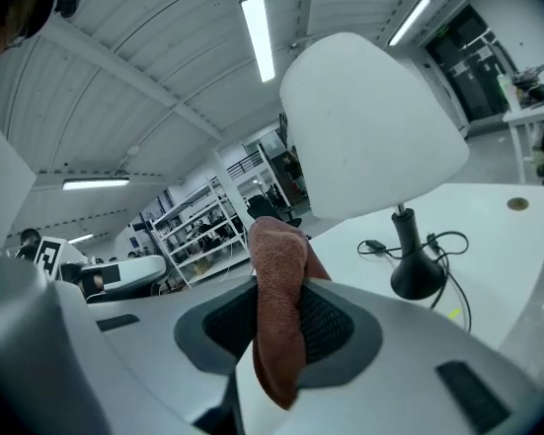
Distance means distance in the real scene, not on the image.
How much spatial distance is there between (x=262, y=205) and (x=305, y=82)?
8.167ft

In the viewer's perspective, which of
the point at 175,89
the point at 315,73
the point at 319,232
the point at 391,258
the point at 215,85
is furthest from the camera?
the point at 319,232

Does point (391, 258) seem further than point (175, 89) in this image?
No

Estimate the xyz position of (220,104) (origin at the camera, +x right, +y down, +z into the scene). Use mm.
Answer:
(-957, -2028, 2182)

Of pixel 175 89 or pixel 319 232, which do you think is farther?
pixel 319 232

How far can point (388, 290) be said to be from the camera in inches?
9.64

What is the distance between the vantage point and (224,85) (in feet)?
5.869

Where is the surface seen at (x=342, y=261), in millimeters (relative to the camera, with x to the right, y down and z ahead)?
(210, 137, 417)

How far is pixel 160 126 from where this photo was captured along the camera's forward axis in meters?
1.890

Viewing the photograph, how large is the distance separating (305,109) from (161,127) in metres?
2.966

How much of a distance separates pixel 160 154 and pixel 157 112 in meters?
1.197

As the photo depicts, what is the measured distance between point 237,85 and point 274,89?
0.915 metres

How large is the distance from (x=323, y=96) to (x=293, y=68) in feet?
0.182

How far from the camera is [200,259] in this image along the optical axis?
3501 millimetres

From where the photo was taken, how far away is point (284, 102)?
0.157 meters

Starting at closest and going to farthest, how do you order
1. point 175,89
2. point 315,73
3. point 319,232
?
point 315,73
point 175,89
point 319,232

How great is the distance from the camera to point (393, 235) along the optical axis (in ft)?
1.186

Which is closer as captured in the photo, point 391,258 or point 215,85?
point 391,258

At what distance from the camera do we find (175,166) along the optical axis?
3.347 m

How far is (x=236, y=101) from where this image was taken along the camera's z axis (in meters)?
2.300

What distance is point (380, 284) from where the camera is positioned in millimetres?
271

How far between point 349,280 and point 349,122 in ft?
1.193

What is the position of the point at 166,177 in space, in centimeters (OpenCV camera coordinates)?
(-282.3, -102.4, 341.6)
